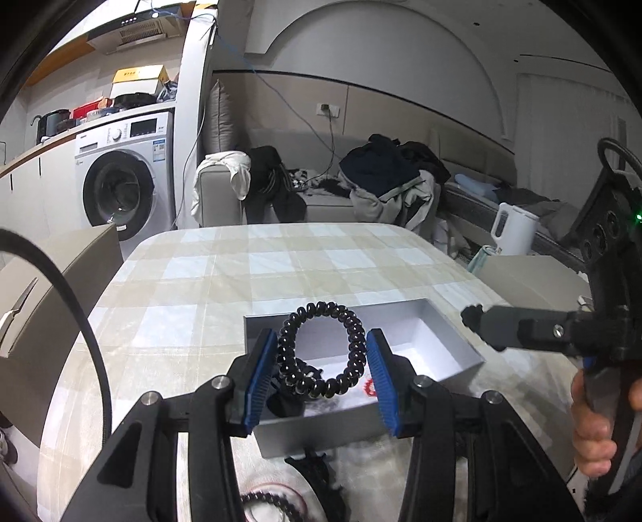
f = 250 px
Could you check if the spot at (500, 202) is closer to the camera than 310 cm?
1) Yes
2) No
1)
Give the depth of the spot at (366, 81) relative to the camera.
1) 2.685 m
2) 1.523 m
2)
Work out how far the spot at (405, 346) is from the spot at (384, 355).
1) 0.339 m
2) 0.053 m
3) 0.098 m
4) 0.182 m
4)
